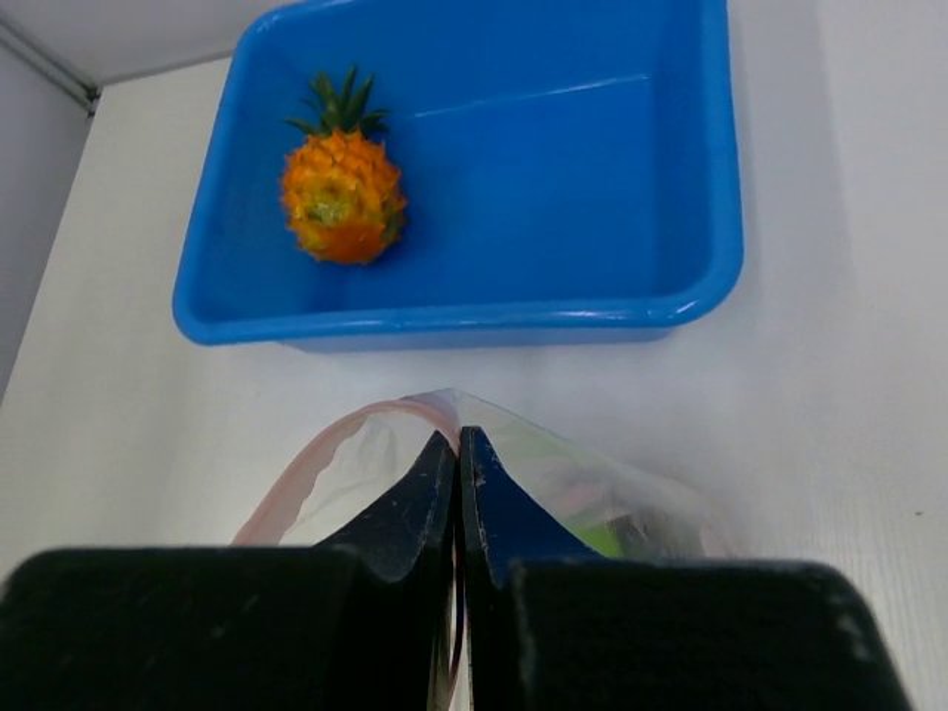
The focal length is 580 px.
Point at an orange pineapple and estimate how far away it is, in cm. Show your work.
Position in the image: (344, 200)
Endpoints: (282, 180), (385, 159)
Size in pixels = √((385 - 282)² + (180 - 159)²) = 105 px
Actual size ≈ 8.5 cm
Depth = focal length × actual size / size in pixels = 580 × 8.5 / 105 = 47.0 cm
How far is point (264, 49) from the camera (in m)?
0.507
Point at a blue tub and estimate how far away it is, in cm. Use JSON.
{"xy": [560, 141], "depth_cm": 51.7}
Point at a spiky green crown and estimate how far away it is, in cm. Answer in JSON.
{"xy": [341, 111], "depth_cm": 52.9}
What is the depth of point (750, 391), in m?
0.405
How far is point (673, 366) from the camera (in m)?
0.427
